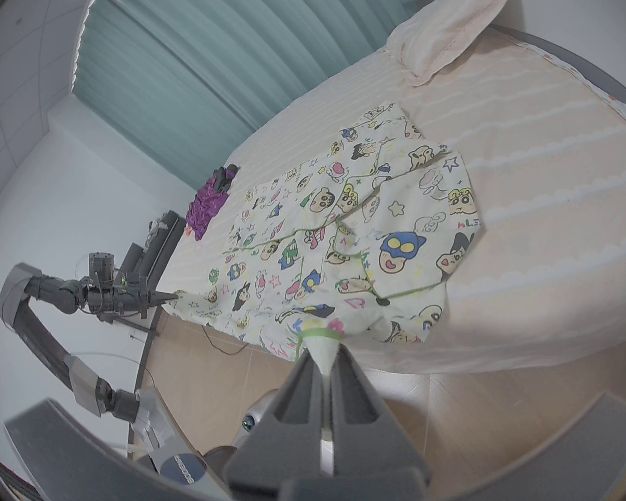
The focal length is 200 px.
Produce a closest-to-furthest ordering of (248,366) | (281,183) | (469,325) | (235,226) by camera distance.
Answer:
(469,325), (281,183), (235,226), (248,366)

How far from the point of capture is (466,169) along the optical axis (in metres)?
0.21

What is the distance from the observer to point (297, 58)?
44.53 inches

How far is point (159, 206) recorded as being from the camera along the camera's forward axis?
2.31 meters

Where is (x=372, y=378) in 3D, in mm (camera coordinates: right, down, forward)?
(181, 395, 542)

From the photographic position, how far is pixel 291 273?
31.5 cm

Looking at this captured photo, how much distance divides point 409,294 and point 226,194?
2.970 ft

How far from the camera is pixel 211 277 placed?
1.675 ft

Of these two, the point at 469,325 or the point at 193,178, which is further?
the point at 193,178

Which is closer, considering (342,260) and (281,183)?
(342,260)

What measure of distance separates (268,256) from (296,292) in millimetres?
114

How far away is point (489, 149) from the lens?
19.5cm

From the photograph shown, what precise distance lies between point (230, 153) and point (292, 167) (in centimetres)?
187.2

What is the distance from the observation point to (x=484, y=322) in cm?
14.4

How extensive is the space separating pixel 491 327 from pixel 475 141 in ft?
0.83

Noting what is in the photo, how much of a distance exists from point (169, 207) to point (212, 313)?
270.3 cm

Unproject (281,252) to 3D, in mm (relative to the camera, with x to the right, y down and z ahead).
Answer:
(-56, 4, 357)

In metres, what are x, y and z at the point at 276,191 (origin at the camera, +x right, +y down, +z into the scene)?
(-0.103, -0.163, 0.536)

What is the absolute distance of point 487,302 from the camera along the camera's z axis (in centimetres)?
14.6

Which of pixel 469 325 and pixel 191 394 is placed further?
pixel 191 394

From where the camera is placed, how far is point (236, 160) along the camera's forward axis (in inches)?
51.48

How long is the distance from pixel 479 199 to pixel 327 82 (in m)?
1.24

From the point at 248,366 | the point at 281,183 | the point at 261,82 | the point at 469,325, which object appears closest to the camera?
the point at 469,325
